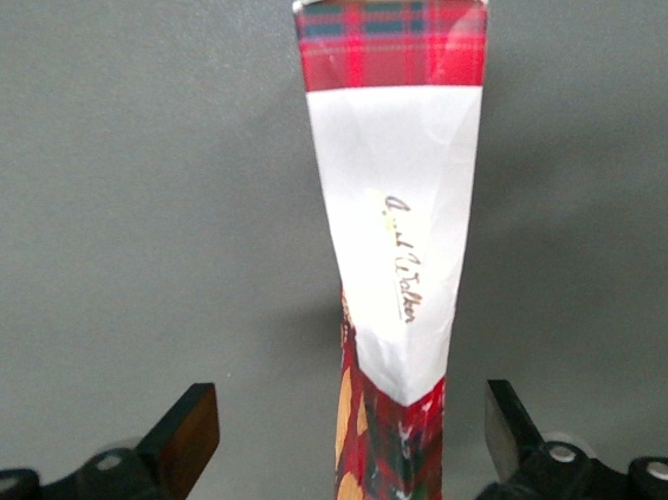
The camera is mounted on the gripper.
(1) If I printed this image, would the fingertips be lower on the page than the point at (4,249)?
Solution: Yes.
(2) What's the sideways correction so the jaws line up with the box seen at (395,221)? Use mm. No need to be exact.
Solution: Right: 15 millimetres.
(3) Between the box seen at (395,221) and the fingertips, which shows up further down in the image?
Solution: The fingertips.
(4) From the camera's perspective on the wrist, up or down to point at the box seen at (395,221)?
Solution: Up.
